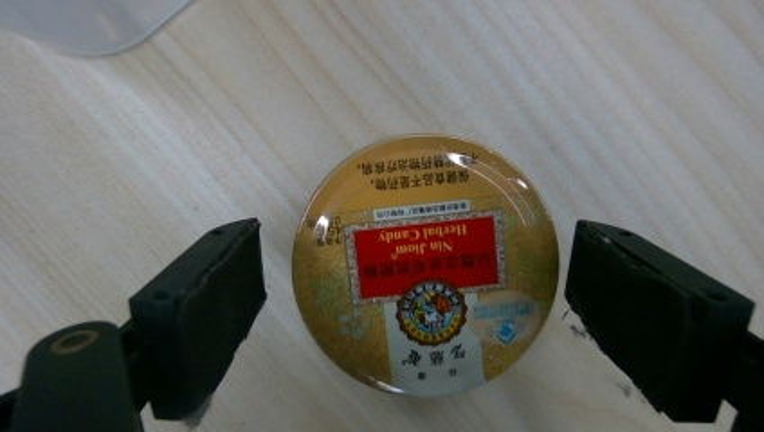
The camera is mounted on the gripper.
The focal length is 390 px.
How wide is the round gold candy tin from the gripper's point of view? Answer: My estimate is 2.4 inches.
